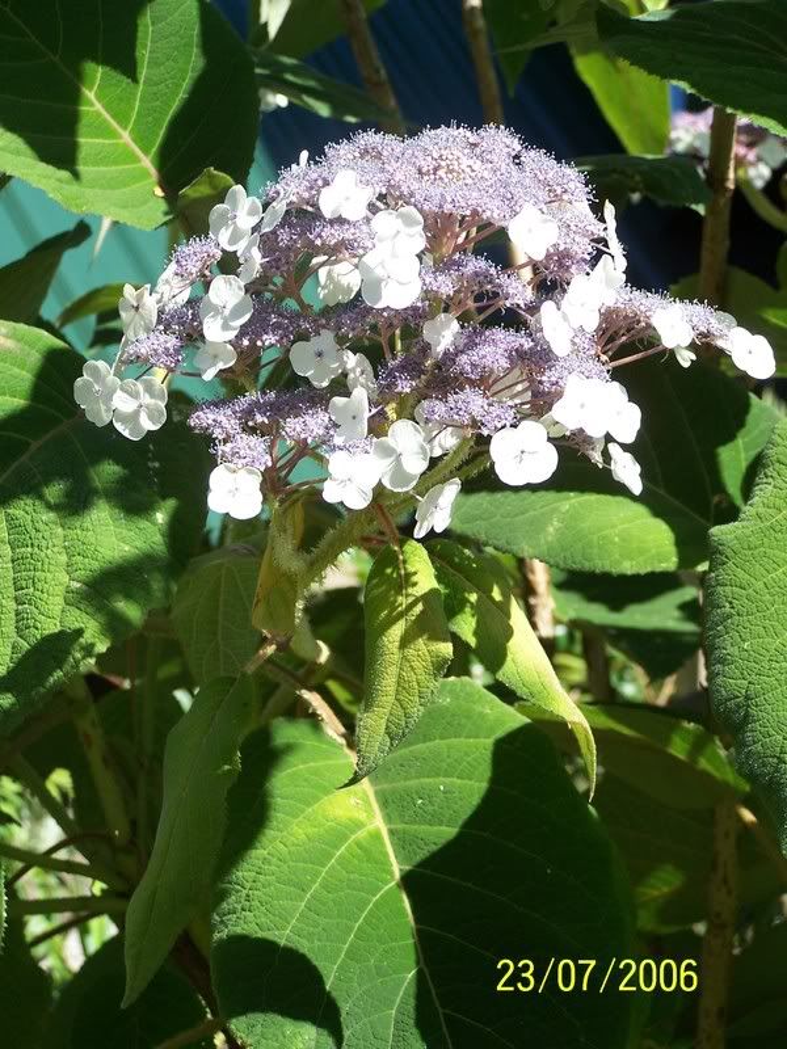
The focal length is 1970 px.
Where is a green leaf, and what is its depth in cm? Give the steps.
Location: (186, 826)
Endpoints: (131, 1002), (228, 679)
Span in the image = √((228 − 131)² + (1002 − 679)²) = 337 px
Physical span ≈ 12.5 cm
Distance from the camera = focal length × physical span ÷ span in the image = 1970 × 12.5 ÷ 337 = 73.1 cm
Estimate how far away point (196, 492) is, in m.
0.79
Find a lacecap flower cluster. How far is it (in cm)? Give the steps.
Location: (400, 327)
Endpoints: (85, 369), (762, 337)
Span in the image = √((762 − 85)² + (369 − 337)²) = 678 px
Physical span ≈ 24.0 cm
Distance from the camera = focal length × physical span ÷ span in the image = 1970 × 24.0 ÷ 678 = 69.7 cm
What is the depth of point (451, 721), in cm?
85.3
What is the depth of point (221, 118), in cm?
93.0
